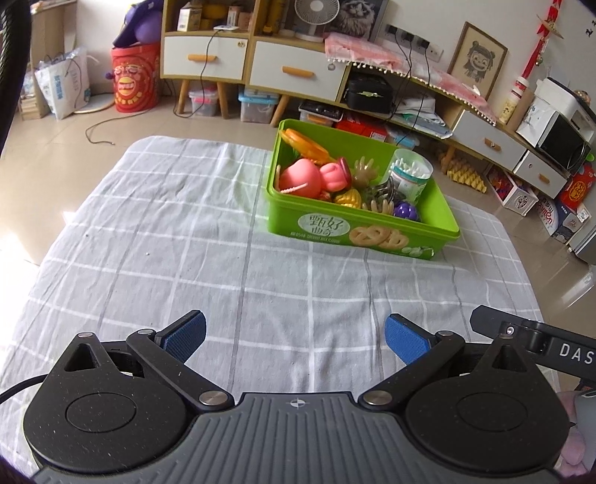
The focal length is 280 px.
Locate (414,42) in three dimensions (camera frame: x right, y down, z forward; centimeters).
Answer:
(54.3, -96.4, 92.3)

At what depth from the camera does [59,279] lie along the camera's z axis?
254 millimetres

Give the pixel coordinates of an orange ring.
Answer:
(304,145)

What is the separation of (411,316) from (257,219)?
0.787ft

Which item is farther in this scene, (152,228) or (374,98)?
(374,98)

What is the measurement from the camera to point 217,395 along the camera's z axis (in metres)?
0.062

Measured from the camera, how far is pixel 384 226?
0.331 metres

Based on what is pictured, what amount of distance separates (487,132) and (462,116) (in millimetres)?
166

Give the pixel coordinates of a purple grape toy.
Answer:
[405, 211]

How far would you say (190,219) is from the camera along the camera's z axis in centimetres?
35.3

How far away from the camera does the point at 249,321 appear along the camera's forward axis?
28.6 cm

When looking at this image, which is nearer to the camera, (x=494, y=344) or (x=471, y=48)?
(x=494, y=344)

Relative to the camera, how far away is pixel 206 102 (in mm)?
1073

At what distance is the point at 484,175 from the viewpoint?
4.552ft

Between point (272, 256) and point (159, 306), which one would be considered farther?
point (272, 256)

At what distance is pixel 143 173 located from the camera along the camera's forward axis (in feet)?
1.284

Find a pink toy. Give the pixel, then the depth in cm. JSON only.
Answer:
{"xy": [302, 179], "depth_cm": 35.2}

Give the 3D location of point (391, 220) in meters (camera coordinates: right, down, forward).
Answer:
(0.117, -0.038, 0.326)

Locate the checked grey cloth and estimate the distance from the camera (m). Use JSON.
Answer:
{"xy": [167, 231], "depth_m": 0.334}

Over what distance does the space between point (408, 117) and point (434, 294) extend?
0.952 metres

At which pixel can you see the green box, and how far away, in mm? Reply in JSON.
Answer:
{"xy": [363, 227], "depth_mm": 335}

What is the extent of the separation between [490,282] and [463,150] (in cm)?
97.6
